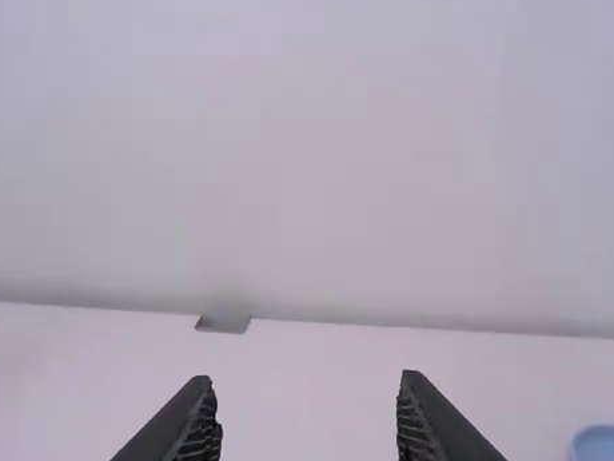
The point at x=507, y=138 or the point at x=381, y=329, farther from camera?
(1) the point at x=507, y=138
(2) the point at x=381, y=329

2

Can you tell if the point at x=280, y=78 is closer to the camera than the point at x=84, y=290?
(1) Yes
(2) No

1

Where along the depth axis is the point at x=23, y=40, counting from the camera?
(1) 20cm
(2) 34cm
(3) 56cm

3

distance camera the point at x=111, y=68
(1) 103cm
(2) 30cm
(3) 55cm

3

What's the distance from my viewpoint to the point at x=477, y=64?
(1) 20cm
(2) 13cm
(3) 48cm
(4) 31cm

3

